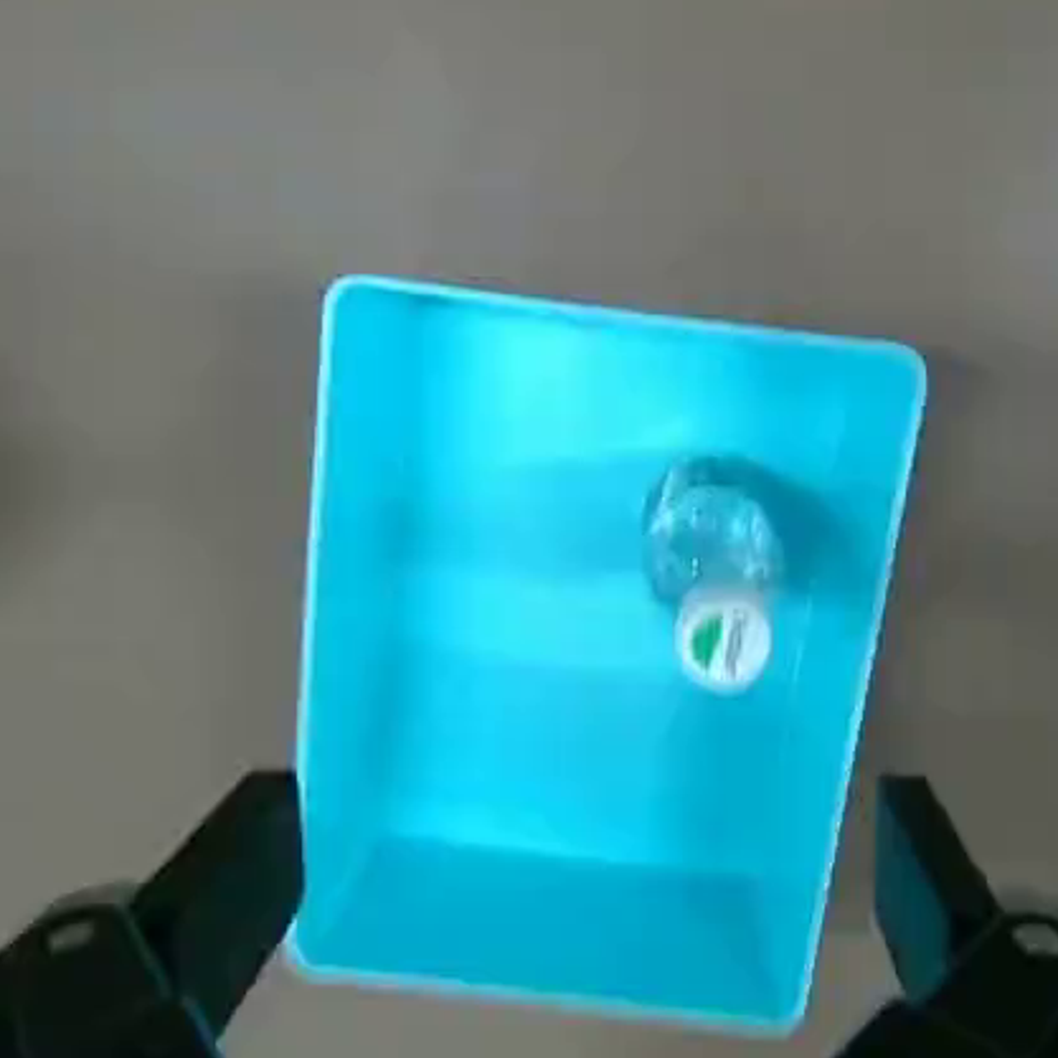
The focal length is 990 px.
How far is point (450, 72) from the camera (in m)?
0.465
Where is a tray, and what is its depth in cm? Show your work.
Position in the image: (369, 612)
Edges: (541, 1001), (629, 314)
Size in the image = √((629 - 541)² + (1001 - 314)²) = 693 px
True size ≈ 33.2 cm
Distance = focal length × true size / size in the image = 990 × 33.2 / 693 = 47.4 cm
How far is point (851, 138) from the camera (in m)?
0.469
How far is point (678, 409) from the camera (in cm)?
49.5
